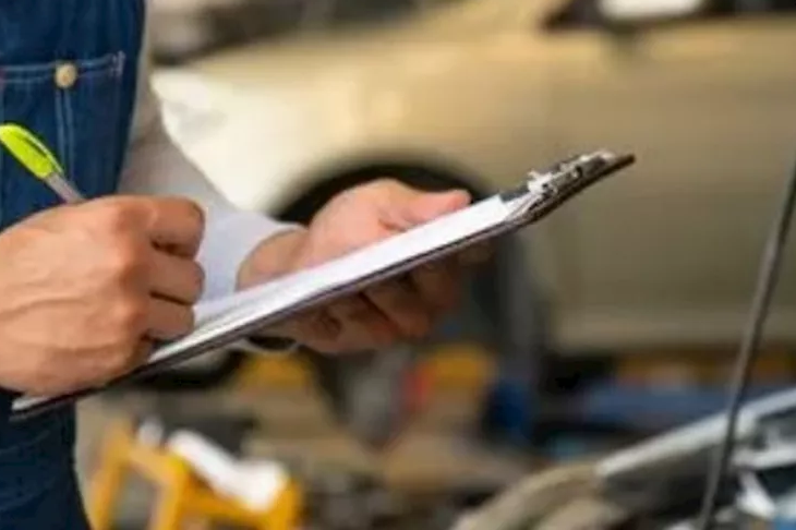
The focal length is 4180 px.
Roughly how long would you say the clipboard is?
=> 1 foot
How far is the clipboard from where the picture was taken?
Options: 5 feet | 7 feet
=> 7 feet
